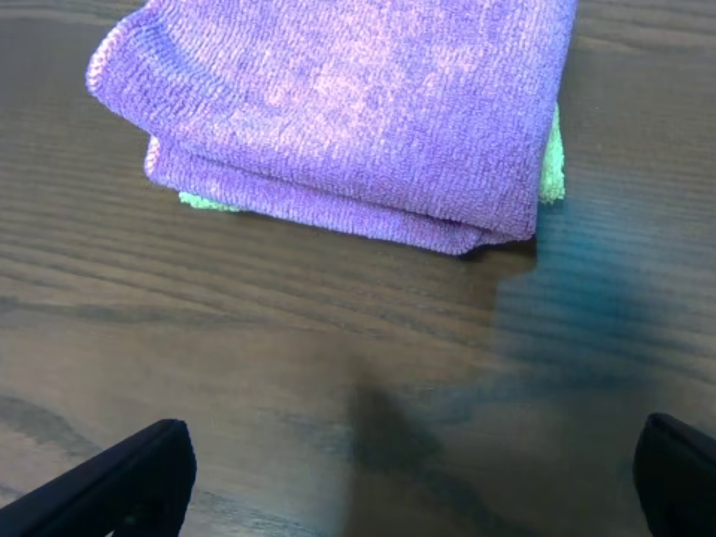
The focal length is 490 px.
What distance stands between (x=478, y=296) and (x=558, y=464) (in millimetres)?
68

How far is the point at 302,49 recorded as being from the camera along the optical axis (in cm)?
16.0

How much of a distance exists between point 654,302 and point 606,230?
0.04m

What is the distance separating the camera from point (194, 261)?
226 millimetres

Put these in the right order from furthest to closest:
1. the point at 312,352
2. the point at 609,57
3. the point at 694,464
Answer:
1. the point at 609,57
2. the point at 312,352
3. the point at 694,464

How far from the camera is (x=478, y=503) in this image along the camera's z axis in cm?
15.8

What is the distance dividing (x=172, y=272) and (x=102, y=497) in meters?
0.16

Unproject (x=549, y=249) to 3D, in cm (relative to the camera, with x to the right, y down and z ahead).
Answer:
(8.0, -0.8, 19.6)

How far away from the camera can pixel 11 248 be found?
250 millimetres

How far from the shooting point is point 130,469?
3.31 inches

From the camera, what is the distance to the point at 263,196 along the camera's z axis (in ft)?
0.58

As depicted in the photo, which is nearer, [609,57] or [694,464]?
[694,464]

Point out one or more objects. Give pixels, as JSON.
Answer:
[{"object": "folded green towel", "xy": [552, 167]}]

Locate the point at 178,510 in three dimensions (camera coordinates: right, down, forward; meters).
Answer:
(-0.036, 0.048, 0.099)

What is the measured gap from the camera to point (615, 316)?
0.18 metres

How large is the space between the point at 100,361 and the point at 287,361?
0.08 meters

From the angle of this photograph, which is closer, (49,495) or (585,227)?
(49,495)

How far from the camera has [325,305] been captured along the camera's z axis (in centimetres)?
20.3
